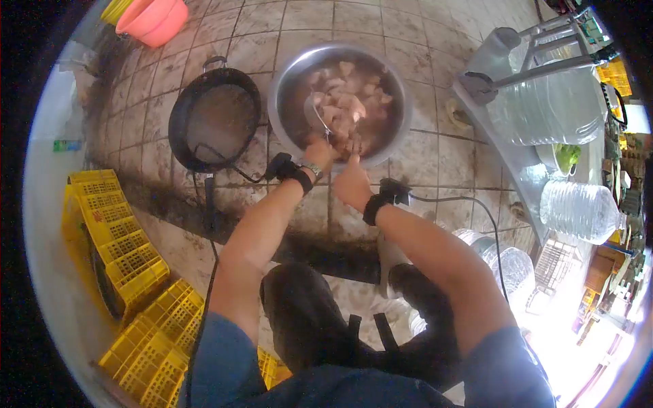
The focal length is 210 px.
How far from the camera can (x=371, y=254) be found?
727 millimetres

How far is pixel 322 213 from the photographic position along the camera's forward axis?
2.261ft

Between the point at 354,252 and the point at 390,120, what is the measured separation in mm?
469

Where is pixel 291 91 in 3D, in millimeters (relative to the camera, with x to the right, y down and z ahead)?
(-152, -339, 545)

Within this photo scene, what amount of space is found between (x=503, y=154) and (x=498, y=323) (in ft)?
1.872

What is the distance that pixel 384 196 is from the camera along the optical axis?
35.8 cm

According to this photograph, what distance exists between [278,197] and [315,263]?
41.9 centimetres

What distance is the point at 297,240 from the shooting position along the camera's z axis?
26.60 inches

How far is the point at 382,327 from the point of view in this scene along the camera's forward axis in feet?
1.502

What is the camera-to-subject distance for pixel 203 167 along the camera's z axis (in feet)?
1.923

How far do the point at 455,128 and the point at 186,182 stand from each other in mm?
1055

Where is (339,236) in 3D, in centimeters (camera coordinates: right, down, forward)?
(-0.8, 10.9, 70.4)

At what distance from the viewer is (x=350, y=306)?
0.709 m

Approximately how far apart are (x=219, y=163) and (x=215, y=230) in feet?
0.754

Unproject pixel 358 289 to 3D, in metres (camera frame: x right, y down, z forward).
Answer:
(0.060, 0.311, 0.717)

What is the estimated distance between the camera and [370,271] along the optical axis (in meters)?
0.724

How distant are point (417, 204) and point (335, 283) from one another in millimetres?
413

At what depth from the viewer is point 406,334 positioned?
764 millimetres
